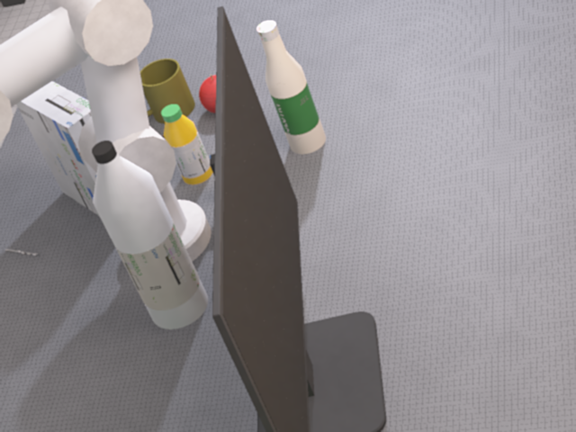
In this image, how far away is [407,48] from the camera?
234.7 cm

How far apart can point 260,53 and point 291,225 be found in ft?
2.133

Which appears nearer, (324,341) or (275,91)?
(324,341)

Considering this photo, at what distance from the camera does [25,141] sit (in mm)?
2473

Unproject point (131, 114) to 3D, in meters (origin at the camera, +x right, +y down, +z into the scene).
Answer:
(-0.220, -0.143, 1.951)

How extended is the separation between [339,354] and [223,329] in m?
0.510

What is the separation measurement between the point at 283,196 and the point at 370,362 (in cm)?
25.5

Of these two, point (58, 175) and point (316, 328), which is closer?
point (316, 328)

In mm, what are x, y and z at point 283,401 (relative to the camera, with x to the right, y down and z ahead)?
(-6, 209, 1554)

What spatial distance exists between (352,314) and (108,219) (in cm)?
35.8

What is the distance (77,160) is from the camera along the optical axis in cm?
214.6

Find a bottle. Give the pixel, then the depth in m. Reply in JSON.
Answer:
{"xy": [147, 239], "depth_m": 1.889}

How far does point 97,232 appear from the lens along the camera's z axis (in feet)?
7.281

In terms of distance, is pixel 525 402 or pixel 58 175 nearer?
pixel 525 402

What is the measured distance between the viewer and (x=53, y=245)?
2228mm

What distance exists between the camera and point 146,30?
6.174ft

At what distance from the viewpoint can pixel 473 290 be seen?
1.886 meters

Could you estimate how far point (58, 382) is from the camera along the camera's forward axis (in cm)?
198.9
